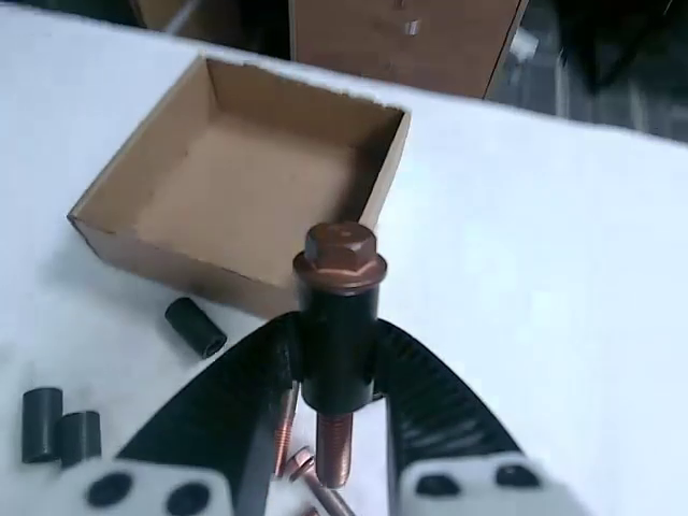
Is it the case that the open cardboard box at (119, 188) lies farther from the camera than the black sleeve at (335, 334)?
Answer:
Yes.
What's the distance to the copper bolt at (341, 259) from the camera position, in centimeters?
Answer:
11.4 centimeters.
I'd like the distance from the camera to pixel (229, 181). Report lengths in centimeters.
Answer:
34.2 centimeters.
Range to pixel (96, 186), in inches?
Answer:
10.8 inches.
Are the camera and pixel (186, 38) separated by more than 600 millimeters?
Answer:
Yes.
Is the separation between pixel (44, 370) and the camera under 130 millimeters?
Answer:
No.
